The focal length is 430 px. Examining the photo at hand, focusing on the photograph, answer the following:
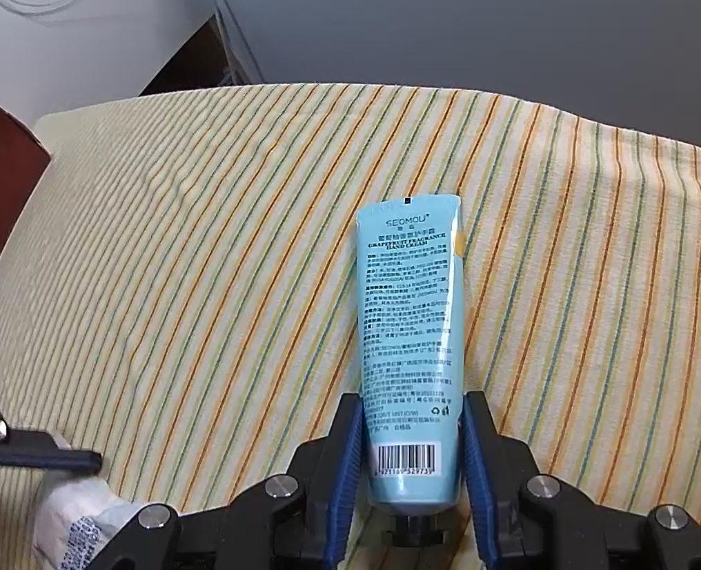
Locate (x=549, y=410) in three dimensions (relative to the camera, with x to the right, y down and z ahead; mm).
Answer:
(60, 38, 114)

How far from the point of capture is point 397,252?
126 millimetres

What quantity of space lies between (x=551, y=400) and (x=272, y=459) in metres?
0.09

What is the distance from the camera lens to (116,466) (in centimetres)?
15.0

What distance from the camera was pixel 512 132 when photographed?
0.517ft

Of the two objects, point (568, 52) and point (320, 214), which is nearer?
point (320, 214)

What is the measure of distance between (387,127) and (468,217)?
62mm

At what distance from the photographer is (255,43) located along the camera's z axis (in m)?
0.65

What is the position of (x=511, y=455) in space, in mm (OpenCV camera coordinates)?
(35, 38, 83)

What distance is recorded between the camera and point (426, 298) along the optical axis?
0.385 feet

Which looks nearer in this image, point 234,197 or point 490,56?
point 234,197

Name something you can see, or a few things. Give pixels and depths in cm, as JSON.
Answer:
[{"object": "blue hand-cream tube", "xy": [409, 341], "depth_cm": 11.4}, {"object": "striped cloth", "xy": [650, 300], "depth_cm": 11.4}]

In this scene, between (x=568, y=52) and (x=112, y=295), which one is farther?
(x=568, y=52)

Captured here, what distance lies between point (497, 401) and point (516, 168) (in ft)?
0.29

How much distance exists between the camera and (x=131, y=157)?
0.24 m

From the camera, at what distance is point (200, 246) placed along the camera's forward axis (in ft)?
0.59

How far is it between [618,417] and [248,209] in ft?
0.54

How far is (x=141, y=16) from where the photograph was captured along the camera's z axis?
466 millimetres
